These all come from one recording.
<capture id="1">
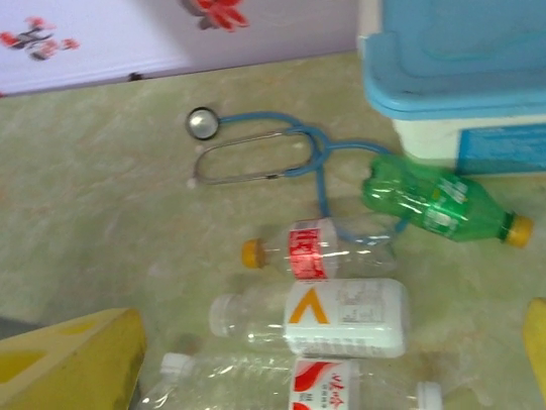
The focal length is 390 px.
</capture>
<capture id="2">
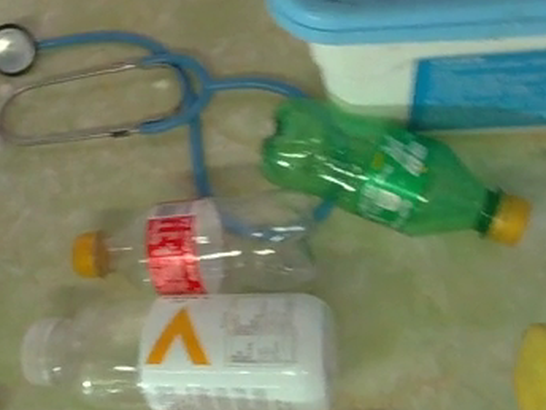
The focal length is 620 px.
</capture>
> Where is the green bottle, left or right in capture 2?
right
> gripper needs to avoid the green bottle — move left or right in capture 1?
left
